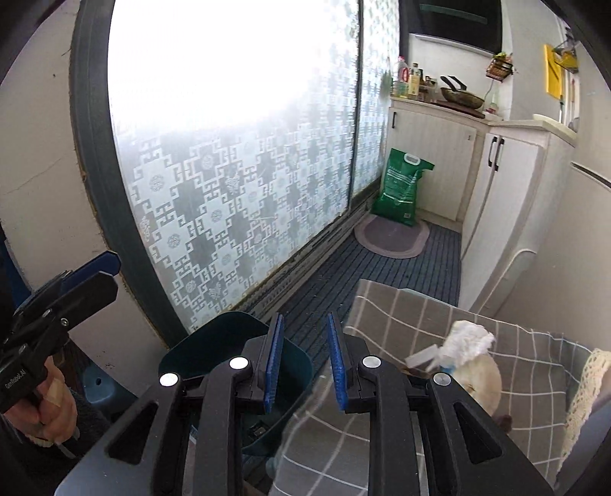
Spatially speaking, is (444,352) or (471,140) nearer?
(444,352)

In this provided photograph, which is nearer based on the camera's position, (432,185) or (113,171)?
(113,171)

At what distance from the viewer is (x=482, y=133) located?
0.854 m

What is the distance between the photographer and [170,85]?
0.822ft

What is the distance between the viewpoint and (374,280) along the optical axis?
0.916 metres

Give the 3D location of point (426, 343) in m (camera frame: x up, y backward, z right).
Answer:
(-0.083, -0.194, 0.118)

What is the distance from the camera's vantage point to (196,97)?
0.991 feet

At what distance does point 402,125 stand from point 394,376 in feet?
4.643

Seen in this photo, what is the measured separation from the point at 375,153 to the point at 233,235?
1.159 meters

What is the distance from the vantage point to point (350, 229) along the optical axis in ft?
3.823

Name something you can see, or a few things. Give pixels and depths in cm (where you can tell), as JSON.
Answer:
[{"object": "frosted patterned sliding door", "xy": [229, 172], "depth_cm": 44.6}, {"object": "crumpled white tissue", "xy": [468, 340], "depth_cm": 14.7}, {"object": "dark teal bin", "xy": [229, 343], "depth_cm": 45.2}, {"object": "small clear cup", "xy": [420, 357]}, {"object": "checked cloth", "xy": [401, 317], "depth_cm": 21.4}]

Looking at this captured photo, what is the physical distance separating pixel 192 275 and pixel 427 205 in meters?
1.345

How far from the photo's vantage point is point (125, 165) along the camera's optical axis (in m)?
0.253

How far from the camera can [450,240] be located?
3.814 feet

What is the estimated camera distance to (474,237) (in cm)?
78.7

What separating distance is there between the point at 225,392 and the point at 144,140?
1.222ft

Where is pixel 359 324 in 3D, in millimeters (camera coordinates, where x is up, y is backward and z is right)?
(-57, -190, 47)

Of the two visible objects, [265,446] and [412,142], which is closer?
[265,446]
